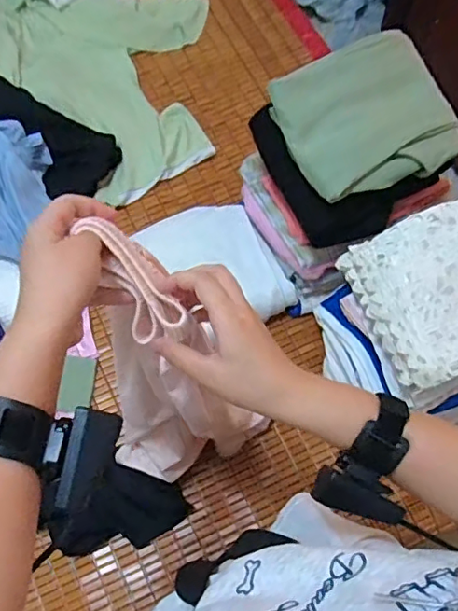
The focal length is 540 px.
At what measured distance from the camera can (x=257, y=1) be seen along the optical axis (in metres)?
1.349

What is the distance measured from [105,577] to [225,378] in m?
0.564

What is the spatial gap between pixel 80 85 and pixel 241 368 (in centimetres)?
98.5

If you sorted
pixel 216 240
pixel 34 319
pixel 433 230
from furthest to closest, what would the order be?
1. pixel 216 240
2. pixel 433 230
3. pixel 34 319

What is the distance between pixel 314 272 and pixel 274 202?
136 mm

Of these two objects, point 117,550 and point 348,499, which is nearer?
point 348,499

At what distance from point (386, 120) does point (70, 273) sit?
0.571 meters

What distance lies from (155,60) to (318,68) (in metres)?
0.571

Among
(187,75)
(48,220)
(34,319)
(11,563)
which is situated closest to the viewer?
(11,563)

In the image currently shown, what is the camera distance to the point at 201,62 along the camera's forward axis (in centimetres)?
128.0

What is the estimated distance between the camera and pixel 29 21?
129.9cm

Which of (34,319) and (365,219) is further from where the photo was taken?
(365,219)

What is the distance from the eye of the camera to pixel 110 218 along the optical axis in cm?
45.5

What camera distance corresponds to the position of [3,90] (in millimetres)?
1113

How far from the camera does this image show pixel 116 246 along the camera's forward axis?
428mm

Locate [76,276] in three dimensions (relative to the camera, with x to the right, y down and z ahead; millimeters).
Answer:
(-105, -15, 391)

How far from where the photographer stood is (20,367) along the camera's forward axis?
1.142 feet

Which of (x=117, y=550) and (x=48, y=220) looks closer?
(x=48, y=220)

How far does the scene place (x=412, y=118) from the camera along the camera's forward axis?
798 millimetres

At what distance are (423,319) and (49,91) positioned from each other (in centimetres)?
87.1

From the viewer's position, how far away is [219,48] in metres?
1.299

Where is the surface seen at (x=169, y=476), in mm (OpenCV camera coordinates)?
(-89, 261, 782)

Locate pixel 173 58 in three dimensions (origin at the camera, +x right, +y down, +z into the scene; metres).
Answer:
(-0.115, -0.498, 1.286)
